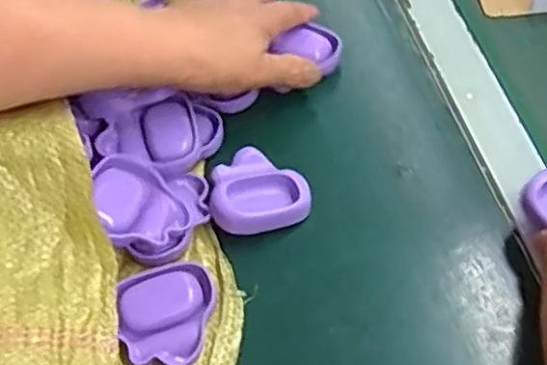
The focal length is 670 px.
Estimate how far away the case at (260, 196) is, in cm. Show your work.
Edges: (209, 193), (311, 192)
Real size ≈ 6.6 cm
Size in the image = √((311 - 209)² + (193 - 192)²) = 102 px
Depth = focal length × real size / size in the image = 670 × 6.6 / 102 = 43.4 cm
